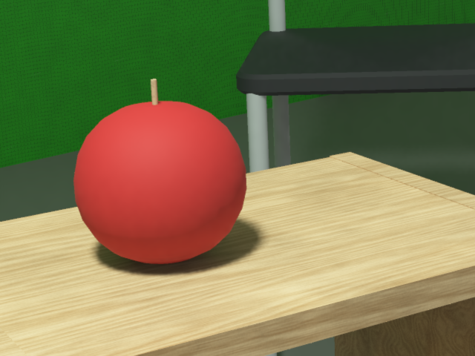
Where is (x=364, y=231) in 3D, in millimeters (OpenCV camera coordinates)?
(56, 24, 516)

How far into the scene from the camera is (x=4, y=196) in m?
2.751

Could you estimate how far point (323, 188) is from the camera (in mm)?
583

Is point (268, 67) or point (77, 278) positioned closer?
point (77, 278)

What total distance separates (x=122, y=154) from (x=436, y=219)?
154mm

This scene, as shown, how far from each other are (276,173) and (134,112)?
15.5cm

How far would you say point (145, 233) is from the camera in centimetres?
46.0

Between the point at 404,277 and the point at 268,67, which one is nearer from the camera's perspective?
the point at 404,277

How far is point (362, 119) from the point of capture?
131.24 inches

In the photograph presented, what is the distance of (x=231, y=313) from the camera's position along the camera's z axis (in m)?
0.433

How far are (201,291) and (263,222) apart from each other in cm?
8.7

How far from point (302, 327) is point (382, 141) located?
2682 mm

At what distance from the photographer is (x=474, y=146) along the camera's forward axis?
117.79 inches

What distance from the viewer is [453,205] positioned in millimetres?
546

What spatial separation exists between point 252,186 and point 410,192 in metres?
0.079

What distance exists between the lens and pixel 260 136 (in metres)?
1.652

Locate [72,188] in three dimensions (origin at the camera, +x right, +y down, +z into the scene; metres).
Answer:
(-0.392, 0.026, 2.791)

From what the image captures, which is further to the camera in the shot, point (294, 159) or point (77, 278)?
point (294, 159)

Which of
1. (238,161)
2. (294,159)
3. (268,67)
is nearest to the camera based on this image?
(238,161)

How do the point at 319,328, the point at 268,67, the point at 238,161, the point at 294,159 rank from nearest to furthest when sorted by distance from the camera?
the point at 319,328 < the point at 238,161 < the point at 268,67 < the point at 294,159

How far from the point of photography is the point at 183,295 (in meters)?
0.453

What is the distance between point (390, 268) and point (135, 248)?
0.102 m

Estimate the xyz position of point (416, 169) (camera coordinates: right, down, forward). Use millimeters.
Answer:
(428, -20, 2811)
